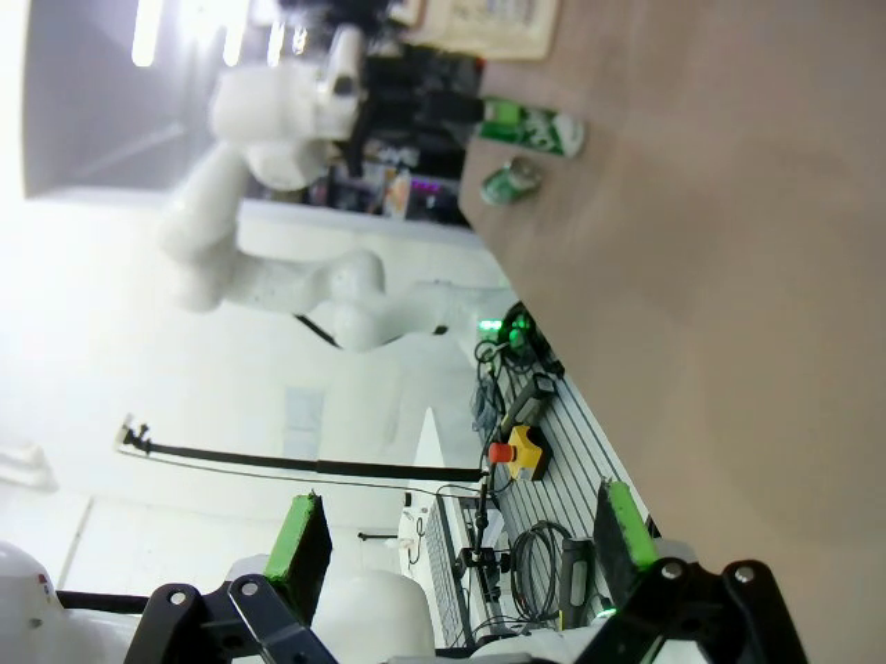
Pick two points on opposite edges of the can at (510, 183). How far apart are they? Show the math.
Physical span ~ 5.2 cm
Edges: (501, 169), (520, 198)
Apparent span = sqrt((520 - 501)**2 + (198 - 169)**2) = 35 px
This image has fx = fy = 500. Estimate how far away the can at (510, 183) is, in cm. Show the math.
Depth = focal length * physical span / apparent span = 500 * 5.2 / 35 = 74.3 cm
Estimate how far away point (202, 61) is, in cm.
205.8
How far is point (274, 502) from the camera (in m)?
2.451
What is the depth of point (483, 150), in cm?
99.2
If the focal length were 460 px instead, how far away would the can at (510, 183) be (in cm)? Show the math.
Depth = focal length * physical span / apparent span = 460 * 5.2 / 35 = 68.3 cm
